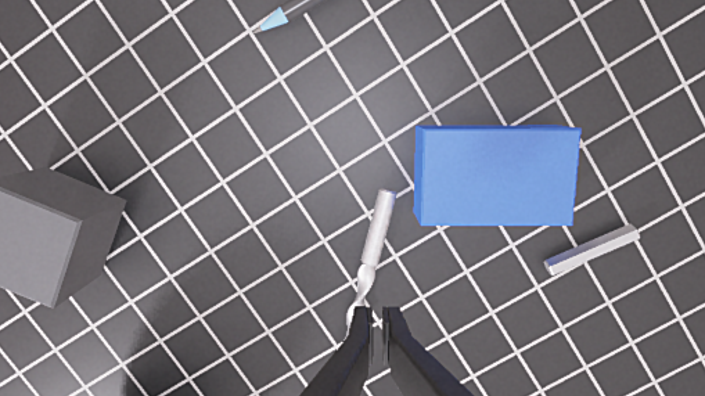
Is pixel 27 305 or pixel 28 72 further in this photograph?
pixel 27 305

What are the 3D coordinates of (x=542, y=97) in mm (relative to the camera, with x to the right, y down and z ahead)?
(84, -45, 218)

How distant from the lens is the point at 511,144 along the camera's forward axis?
7.73 inches

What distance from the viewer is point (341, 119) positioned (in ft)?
0.722

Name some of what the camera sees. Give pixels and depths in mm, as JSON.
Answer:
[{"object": "block", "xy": [496, 175], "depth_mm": 199}]

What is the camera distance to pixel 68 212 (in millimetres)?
190

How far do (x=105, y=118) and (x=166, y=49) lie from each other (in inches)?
1.70

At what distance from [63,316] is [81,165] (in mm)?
78

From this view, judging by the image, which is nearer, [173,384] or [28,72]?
[28,72]

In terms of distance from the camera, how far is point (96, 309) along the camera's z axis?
23.9 cm

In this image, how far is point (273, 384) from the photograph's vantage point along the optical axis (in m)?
0.247

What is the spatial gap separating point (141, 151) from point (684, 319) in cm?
27.0

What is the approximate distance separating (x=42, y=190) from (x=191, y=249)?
6.8 cm

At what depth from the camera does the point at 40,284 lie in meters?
0.193

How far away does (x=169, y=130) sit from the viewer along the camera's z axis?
0.221 metres

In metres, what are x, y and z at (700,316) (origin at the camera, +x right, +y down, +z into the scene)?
(0.166, 0.056, 0.239)

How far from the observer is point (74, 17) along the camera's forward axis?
0.691ft
